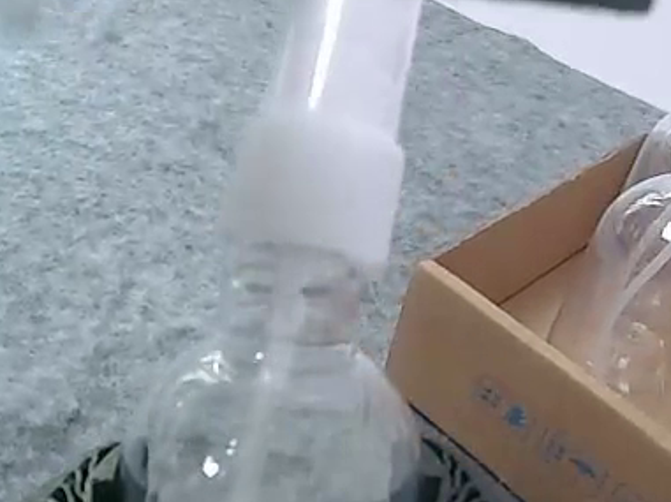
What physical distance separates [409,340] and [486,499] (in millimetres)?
163

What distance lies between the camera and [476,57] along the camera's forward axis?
19.05 inches

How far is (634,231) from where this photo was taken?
0.665ft

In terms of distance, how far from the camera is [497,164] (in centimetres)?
39.5

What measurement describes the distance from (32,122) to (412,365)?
219 mm

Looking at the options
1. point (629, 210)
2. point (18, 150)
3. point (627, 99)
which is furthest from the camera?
point (627, 99)

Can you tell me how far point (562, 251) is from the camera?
337mm

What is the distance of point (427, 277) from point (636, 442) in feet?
0.245

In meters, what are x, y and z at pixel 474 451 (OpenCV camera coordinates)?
(0.048, 0.069, 0.271)

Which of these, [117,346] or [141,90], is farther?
[141,90]

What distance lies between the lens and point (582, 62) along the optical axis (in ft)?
1.617

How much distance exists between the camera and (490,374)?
249mm

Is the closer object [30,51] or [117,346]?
[117,346]

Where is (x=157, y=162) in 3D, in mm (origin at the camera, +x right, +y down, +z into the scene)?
(-81, -40, 361)

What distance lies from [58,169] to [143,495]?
0.869 ft

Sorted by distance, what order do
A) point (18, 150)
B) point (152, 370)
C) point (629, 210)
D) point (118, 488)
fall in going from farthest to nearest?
point (18, 150)
point (152, 370)
point (629, 210)
point (118, 488)

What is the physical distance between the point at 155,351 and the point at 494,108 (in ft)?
0.806

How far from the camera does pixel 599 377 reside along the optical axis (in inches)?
8.75

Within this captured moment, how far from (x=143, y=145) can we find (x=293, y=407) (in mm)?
286

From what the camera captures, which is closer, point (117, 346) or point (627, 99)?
point (117, 346)

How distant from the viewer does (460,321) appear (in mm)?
246

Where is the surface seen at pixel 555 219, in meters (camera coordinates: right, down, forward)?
(0.084, -0.012, 0.309)

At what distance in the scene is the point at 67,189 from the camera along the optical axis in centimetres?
33.9
